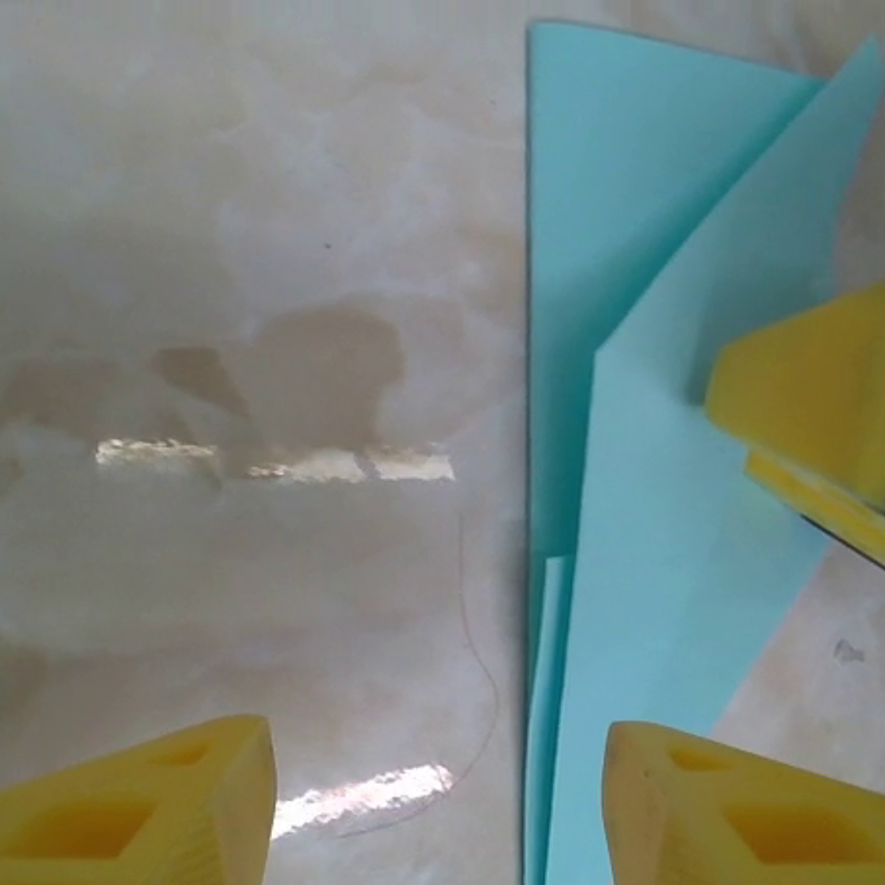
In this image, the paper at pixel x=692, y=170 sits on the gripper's right.
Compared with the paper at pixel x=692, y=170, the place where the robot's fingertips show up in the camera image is lower.
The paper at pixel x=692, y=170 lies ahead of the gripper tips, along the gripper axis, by 0.104 metres.
